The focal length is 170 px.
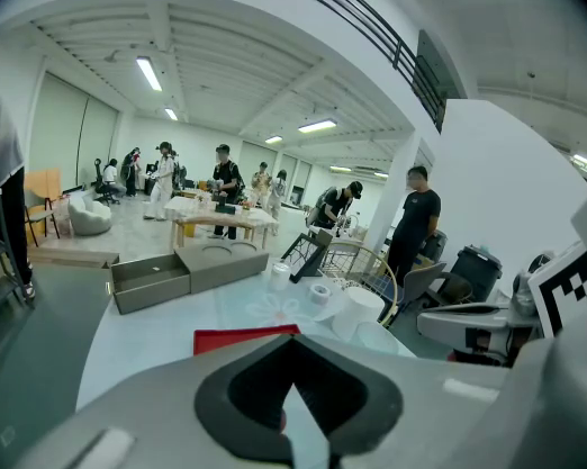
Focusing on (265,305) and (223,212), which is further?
(223,212)

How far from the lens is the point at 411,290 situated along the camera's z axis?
992mm

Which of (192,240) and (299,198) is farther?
(299,198)

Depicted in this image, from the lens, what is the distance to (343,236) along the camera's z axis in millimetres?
2174

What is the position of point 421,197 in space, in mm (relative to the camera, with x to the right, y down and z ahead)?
(1168, -362, 1353)

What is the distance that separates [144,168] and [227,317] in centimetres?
598.5

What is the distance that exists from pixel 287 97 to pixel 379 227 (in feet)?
8.239

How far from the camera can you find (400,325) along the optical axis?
4.847ft

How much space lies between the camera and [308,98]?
2.515m

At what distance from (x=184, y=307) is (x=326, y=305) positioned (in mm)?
348

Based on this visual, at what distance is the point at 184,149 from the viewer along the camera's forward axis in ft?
14.132

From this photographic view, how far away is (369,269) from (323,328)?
242.0 centimetres

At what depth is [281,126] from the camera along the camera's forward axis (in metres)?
4.047

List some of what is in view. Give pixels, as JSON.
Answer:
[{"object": "tray", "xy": [243, 339]}]

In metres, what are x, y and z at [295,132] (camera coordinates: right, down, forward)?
(0.051, -2.736, 4.225)

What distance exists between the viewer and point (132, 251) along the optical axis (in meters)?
1.701

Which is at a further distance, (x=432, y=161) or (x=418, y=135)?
(x=432, y=161)

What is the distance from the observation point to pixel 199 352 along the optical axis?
21.0 centimetres
